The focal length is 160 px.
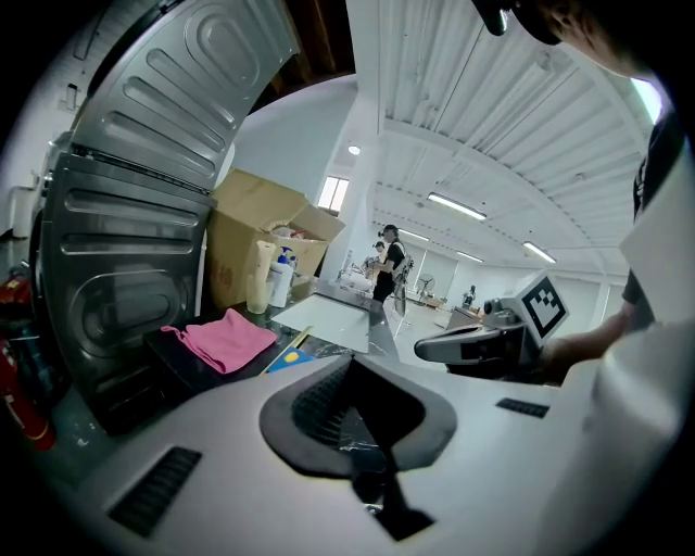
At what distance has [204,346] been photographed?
0.706 feet

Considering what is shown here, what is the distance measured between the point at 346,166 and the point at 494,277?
4703 mm

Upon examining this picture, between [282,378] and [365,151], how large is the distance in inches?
98.39

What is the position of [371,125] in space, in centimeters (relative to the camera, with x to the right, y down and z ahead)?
(28.5, -174.1, 147.7)

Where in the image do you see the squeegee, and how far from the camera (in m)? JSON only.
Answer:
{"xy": [283, 359], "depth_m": 0.258}

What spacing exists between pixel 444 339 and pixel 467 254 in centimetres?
483.6

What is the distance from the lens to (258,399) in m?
0.051

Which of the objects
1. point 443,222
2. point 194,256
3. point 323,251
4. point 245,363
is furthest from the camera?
point 443,222

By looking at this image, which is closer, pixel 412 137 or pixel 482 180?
pixel 412 137

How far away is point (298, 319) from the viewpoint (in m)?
0.485

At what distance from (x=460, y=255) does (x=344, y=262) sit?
3.699 metres

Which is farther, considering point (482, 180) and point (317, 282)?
point (482, 180)

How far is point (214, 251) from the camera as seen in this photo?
0.541 meters

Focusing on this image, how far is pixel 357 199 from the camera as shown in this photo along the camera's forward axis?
1.954 meters

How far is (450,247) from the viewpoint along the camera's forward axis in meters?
3.923

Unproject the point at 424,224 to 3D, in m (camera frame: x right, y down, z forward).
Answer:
(2.097, -1.426, 4.118)

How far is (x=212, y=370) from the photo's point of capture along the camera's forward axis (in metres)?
0.191

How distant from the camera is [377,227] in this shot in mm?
4234
